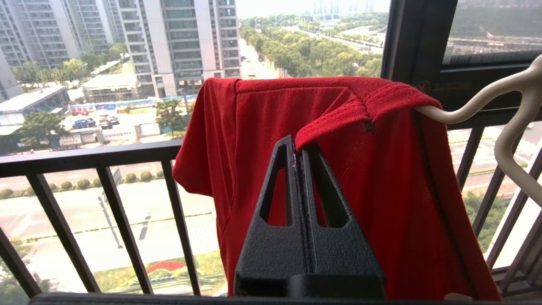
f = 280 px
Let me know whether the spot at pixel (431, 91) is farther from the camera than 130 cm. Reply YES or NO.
NO
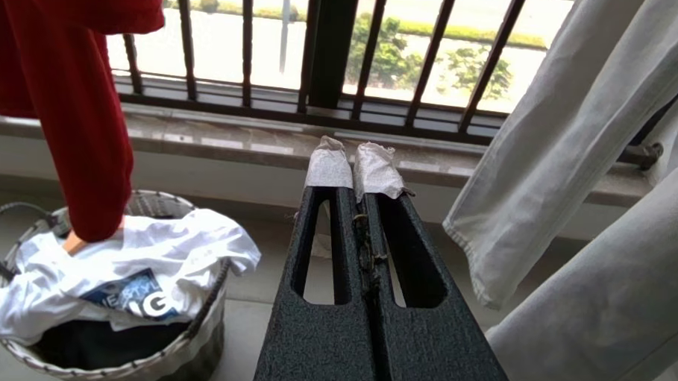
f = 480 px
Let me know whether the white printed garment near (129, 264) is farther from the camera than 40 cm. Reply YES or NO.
YES
